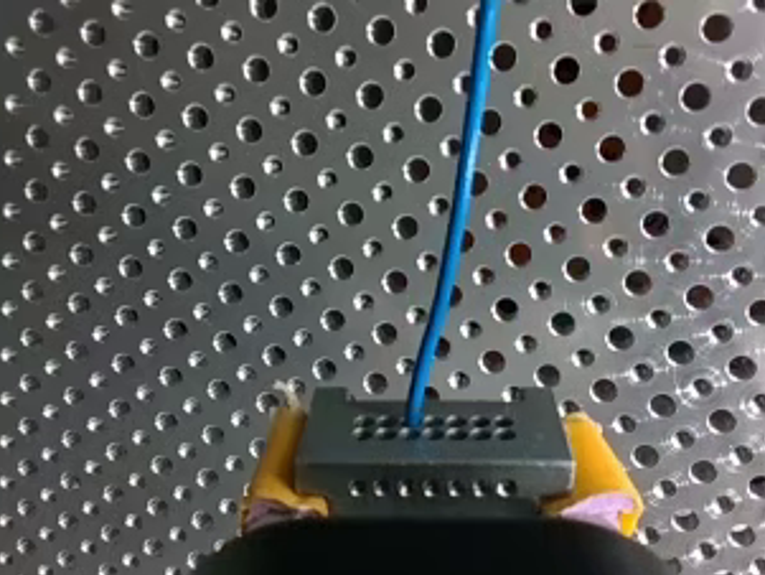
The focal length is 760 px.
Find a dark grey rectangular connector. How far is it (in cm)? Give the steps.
Pixel: (473, 464)
Edge pixels: (298, 452), (570, 452)
Span in the image = 570 - 298 = 272 px
Physical span: about 4.0 cm
Depth = focal length * physical span / span in the image = 760 * 4.0 / 272 = 11.2 cm
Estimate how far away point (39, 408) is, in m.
0.317
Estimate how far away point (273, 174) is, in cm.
26.9
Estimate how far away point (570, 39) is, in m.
0.237
